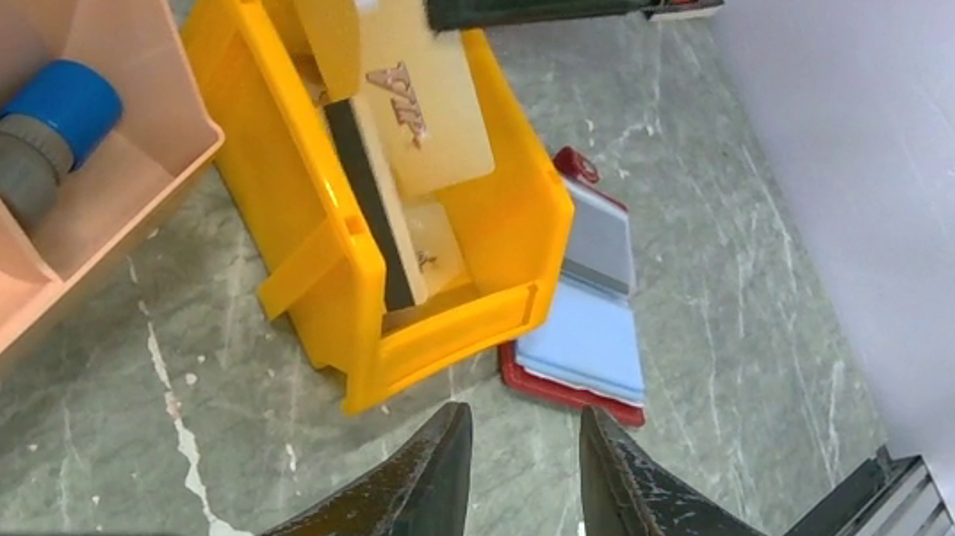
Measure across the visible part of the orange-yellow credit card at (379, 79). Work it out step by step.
Actual size ≈ 5.5 cm
Opposite edges: (330, 95), (464, 52)
Size in the image = √((464 - 330)² + (95 - 52)²) = 141 px
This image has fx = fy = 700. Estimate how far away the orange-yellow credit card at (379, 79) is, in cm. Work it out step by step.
Distance from the camera = focal length · actual size / size in the image = 700 · 5.5 / 141 = 27.3 cm
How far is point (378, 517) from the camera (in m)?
0.086
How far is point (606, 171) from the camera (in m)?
0.492
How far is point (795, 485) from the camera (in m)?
0.515
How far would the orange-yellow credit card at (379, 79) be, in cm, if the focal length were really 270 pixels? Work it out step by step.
Distance from the camera = focal length · actual size / size in the image = 270 · 5.5 / 141 = 10.5 cm
